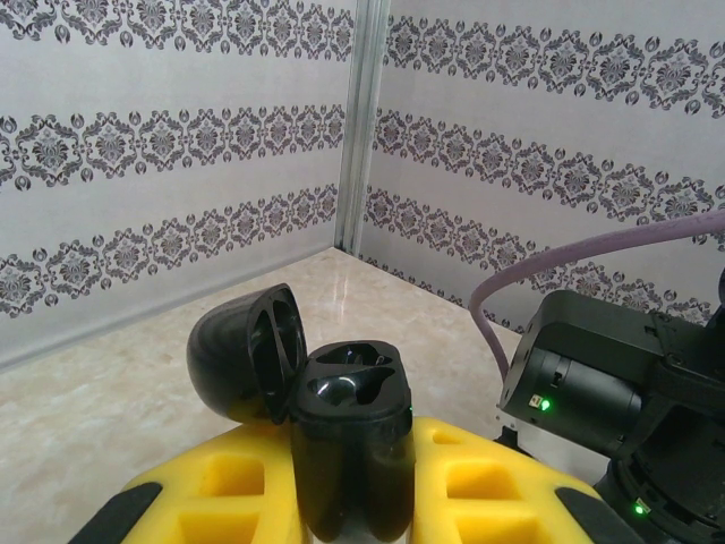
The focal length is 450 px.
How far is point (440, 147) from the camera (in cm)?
68.6
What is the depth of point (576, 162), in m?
0.567
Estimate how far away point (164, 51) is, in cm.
48.8
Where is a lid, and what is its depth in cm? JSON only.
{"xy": [245, 348], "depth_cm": 6.7}
